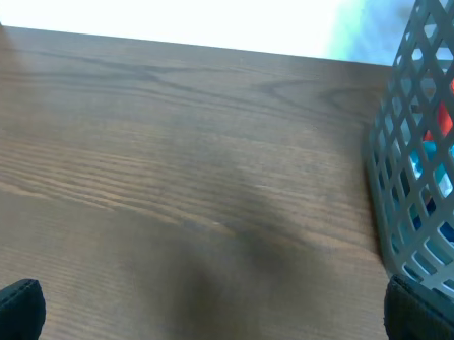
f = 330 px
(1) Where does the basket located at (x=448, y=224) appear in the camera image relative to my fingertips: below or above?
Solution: Above.
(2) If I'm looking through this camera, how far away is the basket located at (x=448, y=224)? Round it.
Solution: 22 centimetres.
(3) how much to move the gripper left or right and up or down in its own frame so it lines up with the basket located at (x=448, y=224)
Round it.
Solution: Right 17 centimetres, down 5 centimetres.
